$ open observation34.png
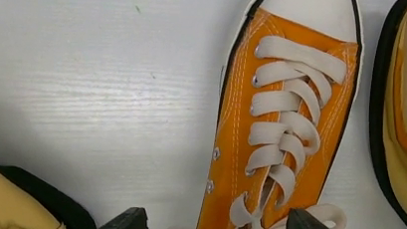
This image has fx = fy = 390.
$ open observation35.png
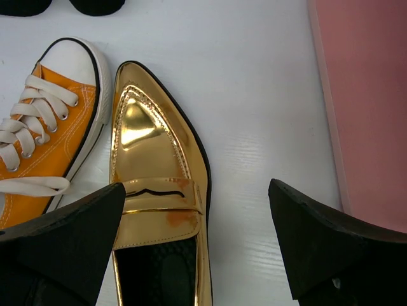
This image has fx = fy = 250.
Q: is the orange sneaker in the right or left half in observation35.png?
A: Left.
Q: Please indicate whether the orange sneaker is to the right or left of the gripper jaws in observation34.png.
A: Right.
